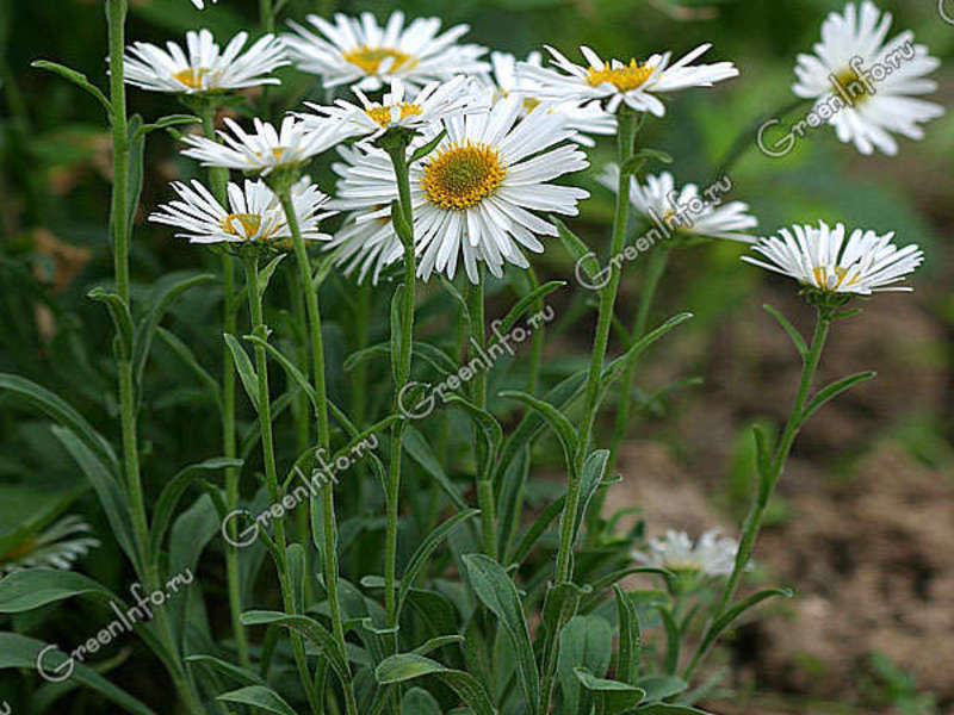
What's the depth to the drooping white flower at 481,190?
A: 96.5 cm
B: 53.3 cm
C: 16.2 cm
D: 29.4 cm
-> D: 29.4 cm
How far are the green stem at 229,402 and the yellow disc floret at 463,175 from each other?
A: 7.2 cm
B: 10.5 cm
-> A: 7.2 cm
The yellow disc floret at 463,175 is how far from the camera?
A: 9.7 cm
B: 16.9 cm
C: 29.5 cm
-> C: 29.5 cm
